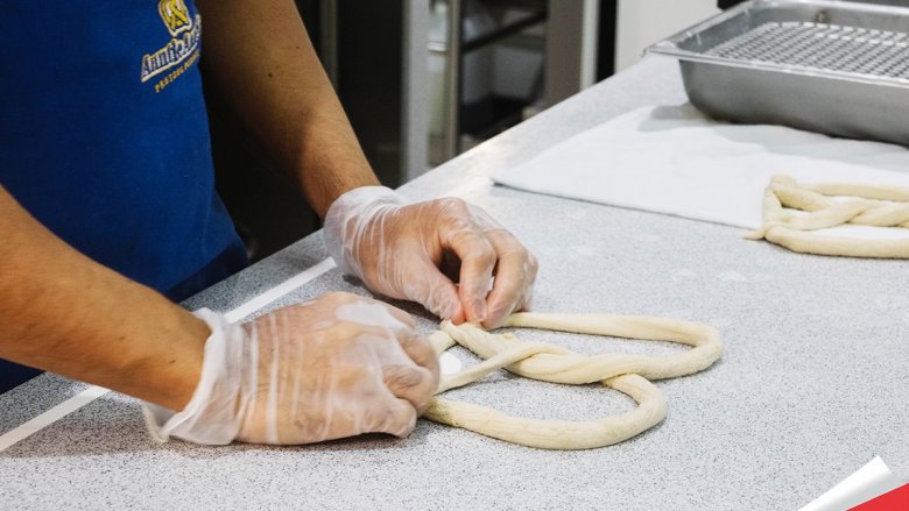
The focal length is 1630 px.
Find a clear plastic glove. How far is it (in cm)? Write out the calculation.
Pixel: (307, 375)
Endpoints: (146, 405), (435, 354)
Size in pixels = √((435 − 146)² + (405 − 354)²) = 293 px
Physical size ≈ 18.0 cm
Depth = focal length × physical size ÷ size in pixels = 1630 × 18.0 ÷ 293 = 100.1 cm
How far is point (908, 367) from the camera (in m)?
1.098
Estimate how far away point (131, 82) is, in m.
1.155
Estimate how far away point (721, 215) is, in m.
1.329
